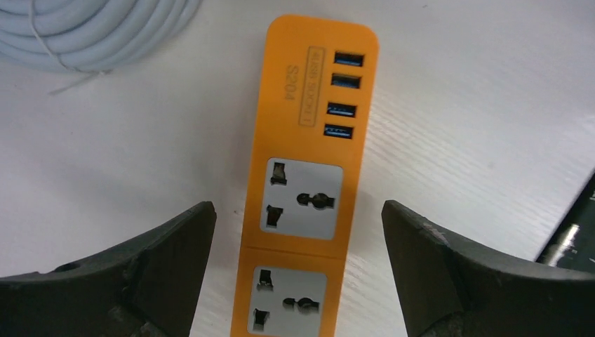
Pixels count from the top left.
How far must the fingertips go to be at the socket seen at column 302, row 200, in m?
approximately 0.015 metres
